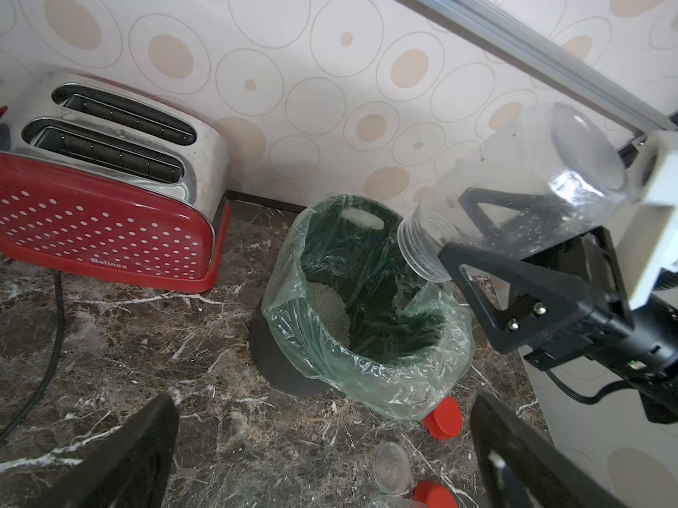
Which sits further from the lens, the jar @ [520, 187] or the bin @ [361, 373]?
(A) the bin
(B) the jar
A

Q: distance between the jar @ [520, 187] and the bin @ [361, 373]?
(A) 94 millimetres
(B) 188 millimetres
B

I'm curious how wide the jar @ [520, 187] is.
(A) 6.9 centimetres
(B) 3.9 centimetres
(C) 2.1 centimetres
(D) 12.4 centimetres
A

